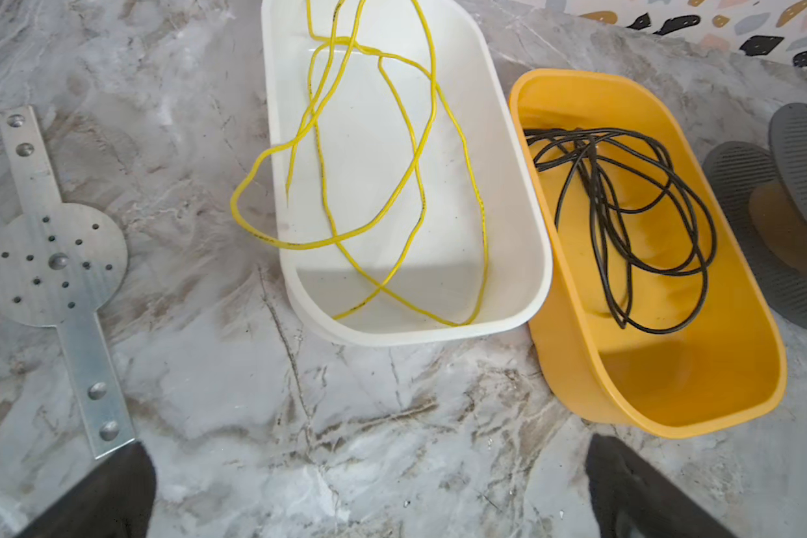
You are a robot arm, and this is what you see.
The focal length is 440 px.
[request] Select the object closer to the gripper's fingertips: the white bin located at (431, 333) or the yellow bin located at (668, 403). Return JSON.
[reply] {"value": "white bin"}
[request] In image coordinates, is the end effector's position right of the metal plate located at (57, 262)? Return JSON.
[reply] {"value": true}
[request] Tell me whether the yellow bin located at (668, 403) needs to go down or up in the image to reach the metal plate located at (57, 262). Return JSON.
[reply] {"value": "up"}
